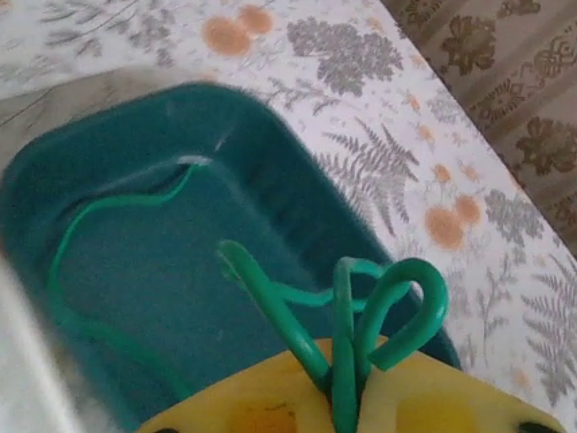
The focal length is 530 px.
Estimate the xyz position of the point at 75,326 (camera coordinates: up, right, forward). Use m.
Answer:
(-0.054, -0.106, 0.277)

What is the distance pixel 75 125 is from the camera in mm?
255

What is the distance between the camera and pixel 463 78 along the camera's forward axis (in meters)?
0.57

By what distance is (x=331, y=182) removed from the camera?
12.25 inches

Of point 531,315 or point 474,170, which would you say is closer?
point 531,315

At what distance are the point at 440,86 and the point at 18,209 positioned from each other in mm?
413

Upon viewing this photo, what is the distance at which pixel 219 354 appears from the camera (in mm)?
304

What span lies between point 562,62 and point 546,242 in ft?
0.59

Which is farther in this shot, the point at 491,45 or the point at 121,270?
the point at 491,45

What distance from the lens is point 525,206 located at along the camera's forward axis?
0.50 metres

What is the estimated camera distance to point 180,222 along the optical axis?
1.070ft

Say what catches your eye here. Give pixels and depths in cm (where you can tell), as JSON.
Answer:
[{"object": "green cable", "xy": [367, 311]}, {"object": "teal tray", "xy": [106, 162], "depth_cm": 29.4}]

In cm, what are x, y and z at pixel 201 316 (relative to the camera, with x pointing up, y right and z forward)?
(-5.6, -4.9, 30.8)

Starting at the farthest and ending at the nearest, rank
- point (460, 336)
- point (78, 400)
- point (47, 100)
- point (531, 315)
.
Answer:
point (531, 315)
point (460, 336)
point (47, 100)
point (78, 400)

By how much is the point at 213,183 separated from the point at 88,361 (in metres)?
0.15

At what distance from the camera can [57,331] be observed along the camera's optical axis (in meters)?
0.22

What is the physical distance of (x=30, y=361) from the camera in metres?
0.21
